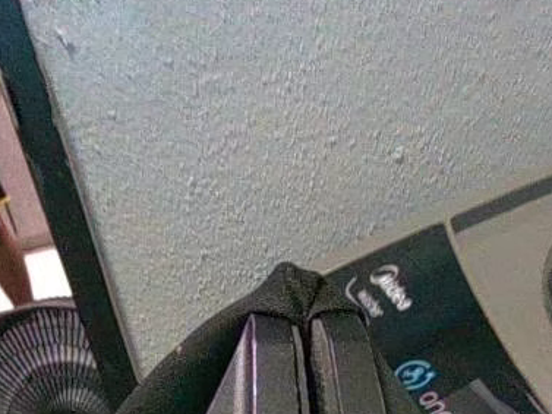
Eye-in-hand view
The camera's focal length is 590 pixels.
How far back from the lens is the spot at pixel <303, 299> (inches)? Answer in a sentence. I'd say 4.0 inches.
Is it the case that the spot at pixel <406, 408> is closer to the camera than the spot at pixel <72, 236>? Yep
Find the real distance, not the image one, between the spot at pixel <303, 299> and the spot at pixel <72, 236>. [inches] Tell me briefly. Roughly 11.6 inches in a straight line.
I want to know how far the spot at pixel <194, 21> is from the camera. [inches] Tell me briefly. 13.3 inches from the camera.
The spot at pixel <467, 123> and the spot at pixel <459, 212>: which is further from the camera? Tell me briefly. Probably the spot at pixel <467, 123>.
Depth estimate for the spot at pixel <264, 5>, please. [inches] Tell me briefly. Estimated at 13.6 inches.
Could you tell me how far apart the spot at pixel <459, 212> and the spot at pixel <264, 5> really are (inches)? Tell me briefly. Just about 6.9 inches.
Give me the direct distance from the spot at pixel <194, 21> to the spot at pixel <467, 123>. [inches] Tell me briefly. About 7.5 inches.
